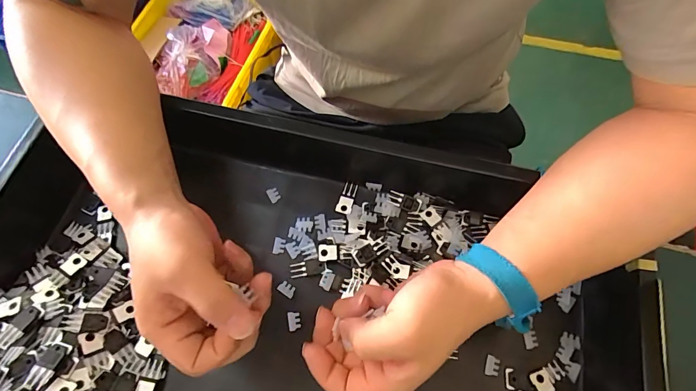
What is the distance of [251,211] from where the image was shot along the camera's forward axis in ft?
1.277

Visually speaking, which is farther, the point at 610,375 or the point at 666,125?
the point at 610,375

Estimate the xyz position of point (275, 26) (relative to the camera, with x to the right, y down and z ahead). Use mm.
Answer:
(-73, -170, 377)

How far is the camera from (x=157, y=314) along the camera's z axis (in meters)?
0.235

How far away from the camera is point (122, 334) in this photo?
325 millimetres

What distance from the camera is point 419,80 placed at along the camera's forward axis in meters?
0.404

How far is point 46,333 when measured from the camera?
30.8 cm

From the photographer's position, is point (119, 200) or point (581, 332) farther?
point (581, 332)

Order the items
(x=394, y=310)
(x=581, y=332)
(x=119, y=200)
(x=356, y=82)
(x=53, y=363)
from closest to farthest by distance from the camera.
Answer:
(x=394, y=310) < (x=119, y=200) < (x=53, y=363) < (x=581, y=332) < (x=356, y=82)

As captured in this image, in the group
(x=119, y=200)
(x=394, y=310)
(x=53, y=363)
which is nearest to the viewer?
(x=394, y=310)

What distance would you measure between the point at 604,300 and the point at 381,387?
0.237m

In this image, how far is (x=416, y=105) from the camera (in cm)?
45.7

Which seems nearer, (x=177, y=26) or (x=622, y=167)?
(x=622, y=167)

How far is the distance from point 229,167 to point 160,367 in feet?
0.669

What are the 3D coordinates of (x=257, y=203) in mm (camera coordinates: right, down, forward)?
(-95, 8, 392)

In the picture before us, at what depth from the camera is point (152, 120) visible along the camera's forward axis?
0.321 meters

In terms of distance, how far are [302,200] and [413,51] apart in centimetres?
17.8

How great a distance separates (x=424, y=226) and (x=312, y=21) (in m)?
0.216

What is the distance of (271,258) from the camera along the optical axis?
0.365m

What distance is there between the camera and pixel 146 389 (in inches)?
12.39

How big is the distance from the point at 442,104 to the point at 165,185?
1.101ft

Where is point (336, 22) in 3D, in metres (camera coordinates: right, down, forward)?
(-0.010, -0.146, 0.316)

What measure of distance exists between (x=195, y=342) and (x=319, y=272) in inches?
5.33
